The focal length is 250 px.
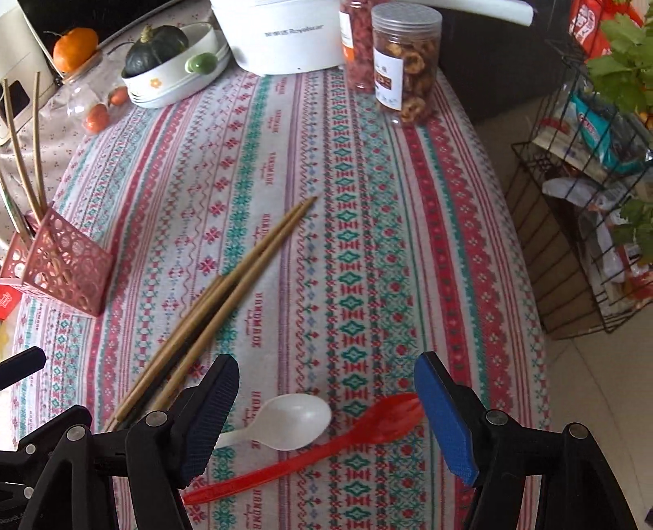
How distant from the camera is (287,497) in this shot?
0.154 meters

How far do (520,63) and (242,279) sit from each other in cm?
80.7

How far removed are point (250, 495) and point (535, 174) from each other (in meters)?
0.497

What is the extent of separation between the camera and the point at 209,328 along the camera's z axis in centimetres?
20.6

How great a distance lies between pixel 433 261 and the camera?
0.209 m

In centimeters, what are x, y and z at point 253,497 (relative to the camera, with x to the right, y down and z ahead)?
(-5.0, 15.3, 15.6)

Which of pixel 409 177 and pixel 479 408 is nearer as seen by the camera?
pixel 479 408

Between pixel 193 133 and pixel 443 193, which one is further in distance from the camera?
pixel 193 133

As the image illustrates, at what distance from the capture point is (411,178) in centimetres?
24.1

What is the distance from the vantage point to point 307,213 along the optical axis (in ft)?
0.787

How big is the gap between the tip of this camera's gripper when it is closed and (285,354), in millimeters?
77

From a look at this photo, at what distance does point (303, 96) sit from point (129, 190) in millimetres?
232

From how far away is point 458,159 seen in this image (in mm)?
245

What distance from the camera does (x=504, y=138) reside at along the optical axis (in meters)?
0.609

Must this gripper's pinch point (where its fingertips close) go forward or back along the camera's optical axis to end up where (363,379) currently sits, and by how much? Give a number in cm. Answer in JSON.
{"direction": "forward", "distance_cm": 5.5}

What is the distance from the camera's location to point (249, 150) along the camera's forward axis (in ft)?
0.913

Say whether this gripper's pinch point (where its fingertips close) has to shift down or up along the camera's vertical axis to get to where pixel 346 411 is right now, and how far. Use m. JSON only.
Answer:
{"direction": "down", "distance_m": 0.052}

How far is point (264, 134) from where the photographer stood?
0.286m

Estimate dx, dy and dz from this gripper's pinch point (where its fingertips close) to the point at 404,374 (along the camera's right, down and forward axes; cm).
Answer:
(4.9, 2.9, 5.2)

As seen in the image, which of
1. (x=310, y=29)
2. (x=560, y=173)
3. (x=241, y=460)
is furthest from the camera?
(x=560, y=173)

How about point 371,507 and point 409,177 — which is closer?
point 371,507

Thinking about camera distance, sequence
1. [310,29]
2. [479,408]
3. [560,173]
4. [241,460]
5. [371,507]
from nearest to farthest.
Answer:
1. [479,408]
2. [371,507]
3. [241,460]
4. [310,29]
5. [560,173]

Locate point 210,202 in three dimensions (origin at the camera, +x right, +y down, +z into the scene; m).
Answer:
(-0.110, -0.067, 0.259)

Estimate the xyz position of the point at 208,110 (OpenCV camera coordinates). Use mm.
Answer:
(-154, -210, 319)

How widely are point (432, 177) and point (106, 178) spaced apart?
39.3 centimetres

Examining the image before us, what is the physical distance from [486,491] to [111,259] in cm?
33.6

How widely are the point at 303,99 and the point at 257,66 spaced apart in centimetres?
9.2
